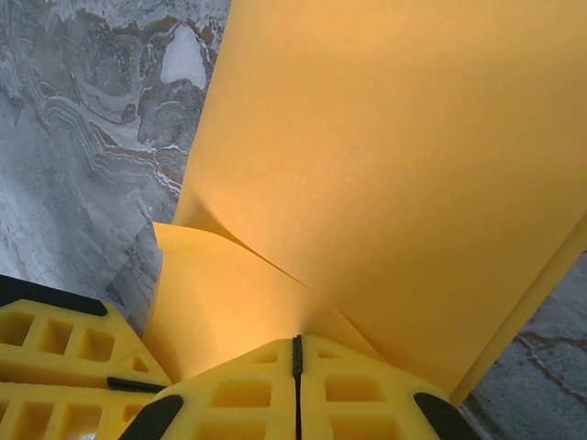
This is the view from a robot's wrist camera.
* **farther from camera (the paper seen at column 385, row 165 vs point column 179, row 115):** Point column 179, row 115
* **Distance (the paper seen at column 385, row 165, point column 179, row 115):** 7.1 cm
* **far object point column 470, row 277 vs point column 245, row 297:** Point column 245, row 297
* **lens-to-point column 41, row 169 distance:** 17.5 cm
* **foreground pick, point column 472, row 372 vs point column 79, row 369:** Point column 472, row 372
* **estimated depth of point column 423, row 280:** 7.6 cm
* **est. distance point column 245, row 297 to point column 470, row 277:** 6.1 cm
